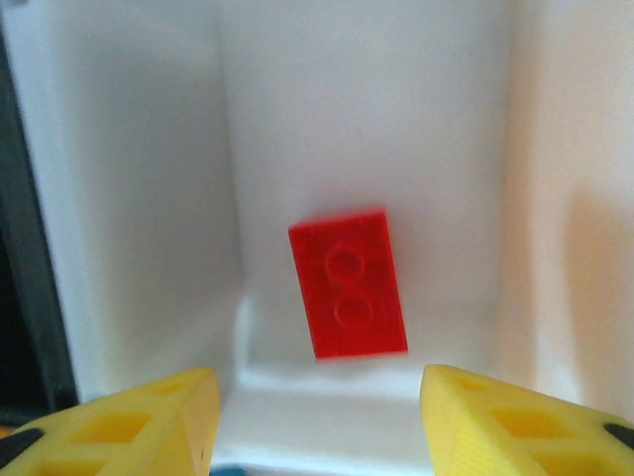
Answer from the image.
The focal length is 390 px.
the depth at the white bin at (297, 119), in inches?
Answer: 5.6 in from the camera.
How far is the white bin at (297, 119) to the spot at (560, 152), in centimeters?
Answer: Around 8.9 cm, point to point.
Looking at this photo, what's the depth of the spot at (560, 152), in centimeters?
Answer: The depth is 12.6 cm.
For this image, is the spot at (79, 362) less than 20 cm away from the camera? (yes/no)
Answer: Yes.
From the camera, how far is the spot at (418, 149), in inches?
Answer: About 5.3 in.
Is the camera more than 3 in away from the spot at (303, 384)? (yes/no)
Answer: Yes.
